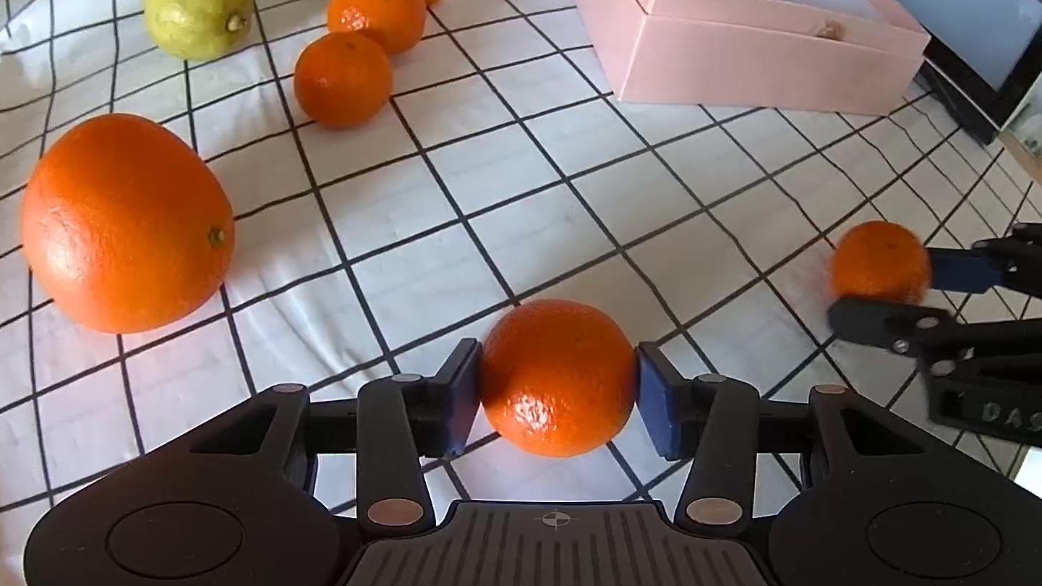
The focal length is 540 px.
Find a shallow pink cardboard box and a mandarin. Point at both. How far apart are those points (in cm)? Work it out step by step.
Shallow pink cardboard box: at (835, 45), depth ≈ 24.7 cm
Mandarin: at (558, 368), depth ≈ 12.4 cm
Difference across the image ≈ 19.6 cm
Depth difference = 24.7 - 12.4 = 12.3 cm
Straight-line distance = sqrt(difference across the image^2 + depth difference^2) = sqrt(19.6^2 + 12.3^2) = 23.1 cm
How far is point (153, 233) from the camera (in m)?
0.121
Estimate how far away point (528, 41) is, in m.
0.280
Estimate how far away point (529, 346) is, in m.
0.128
